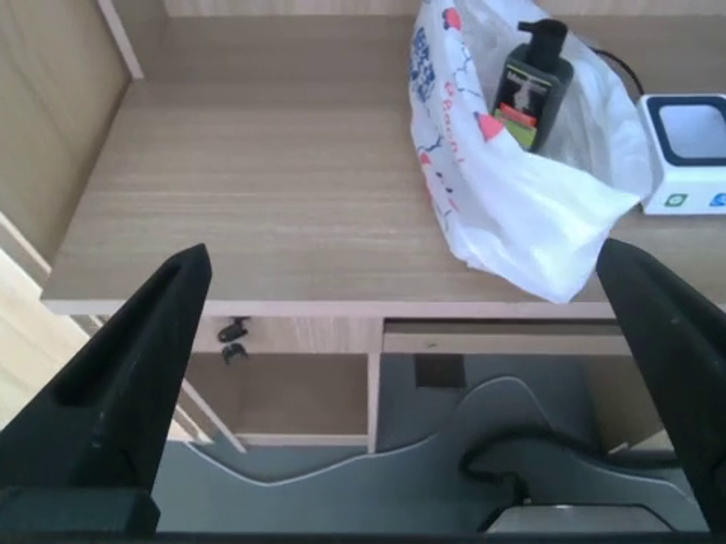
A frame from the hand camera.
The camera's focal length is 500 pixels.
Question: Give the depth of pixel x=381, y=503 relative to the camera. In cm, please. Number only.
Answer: 99.7

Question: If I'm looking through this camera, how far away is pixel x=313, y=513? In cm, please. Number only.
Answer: 98.8

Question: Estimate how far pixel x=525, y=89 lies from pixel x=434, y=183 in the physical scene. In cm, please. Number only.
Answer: 13.2

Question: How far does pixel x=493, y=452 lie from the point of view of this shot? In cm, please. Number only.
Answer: 105.2

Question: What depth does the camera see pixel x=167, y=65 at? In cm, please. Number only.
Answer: 63.7

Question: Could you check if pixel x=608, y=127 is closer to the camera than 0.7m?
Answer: yes

